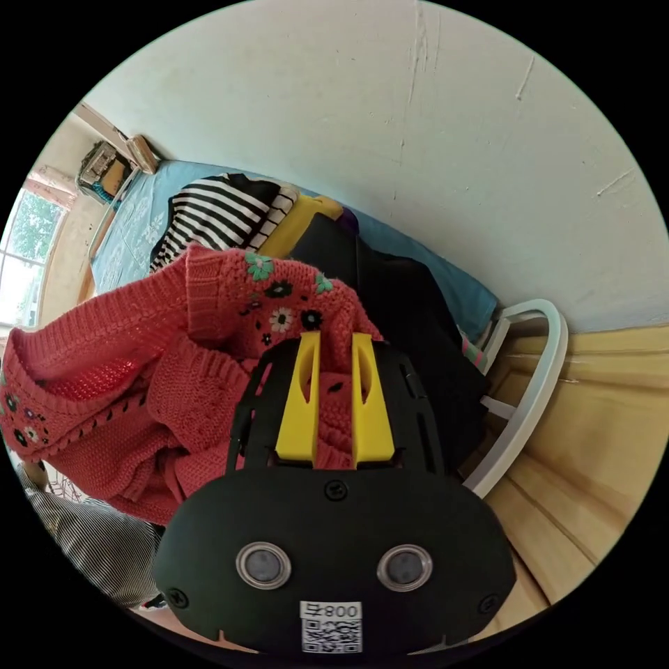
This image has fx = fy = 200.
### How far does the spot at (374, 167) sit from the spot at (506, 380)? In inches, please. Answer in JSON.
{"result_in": 20.2}

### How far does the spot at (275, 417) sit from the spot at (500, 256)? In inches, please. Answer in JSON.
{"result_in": 16.4}

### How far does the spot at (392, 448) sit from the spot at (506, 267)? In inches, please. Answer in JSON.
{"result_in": 15.9}

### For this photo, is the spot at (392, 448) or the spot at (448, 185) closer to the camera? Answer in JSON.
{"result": "spot at (392, 448)"}

